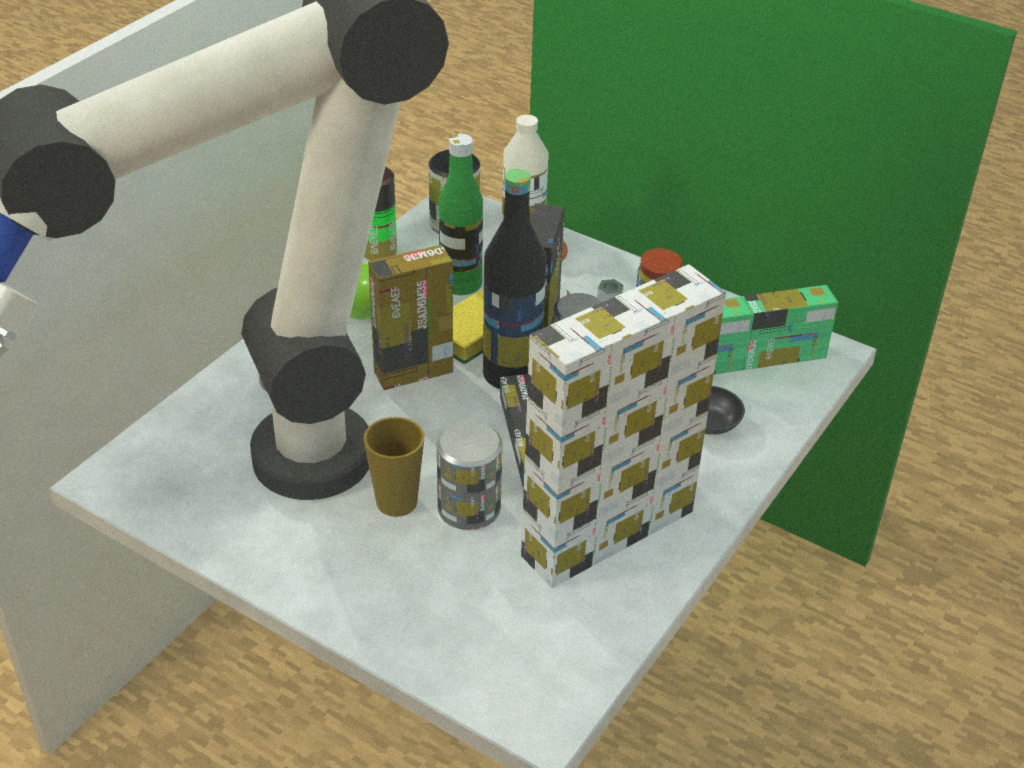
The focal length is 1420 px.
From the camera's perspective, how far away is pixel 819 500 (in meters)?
2.478

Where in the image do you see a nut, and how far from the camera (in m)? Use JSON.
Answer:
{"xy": [609, 289], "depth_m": 1.988}

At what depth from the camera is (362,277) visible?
188.6 cm

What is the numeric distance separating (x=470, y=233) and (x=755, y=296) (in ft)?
1.273

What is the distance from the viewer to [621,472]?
1.530 metres

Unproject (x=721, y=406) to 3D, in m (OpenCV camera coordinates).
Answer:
(0.265, 0.028, 1.802)

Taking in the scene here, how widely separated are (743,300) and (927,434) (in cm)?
109.2

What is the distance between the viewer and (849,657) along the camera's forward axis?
7.718 feet

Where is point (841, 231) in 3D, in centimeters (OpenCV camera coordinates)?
(49.7, -23.0, 214.6)

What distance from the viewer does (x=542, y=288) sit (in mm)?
1745

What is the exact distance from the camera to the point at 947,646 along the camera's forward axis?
93.49 inches

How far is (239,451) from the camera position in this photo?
1731 millimetres

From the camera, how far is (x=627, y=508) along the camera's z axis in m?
1.578

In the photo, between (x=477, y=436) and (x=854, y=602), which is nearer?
(x=477, y=436)

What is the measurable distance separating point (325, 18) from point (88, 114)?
0.255m

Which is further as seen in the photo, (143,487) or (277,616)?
(143,487)

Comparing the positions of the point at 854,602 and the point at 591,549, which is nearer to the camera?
the point at 591,549

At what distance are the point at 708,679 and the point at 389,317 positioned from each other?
0.924 m

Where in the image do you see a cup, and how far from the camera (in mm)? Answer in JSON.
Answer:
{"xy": [393, 470], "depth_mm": 1594}
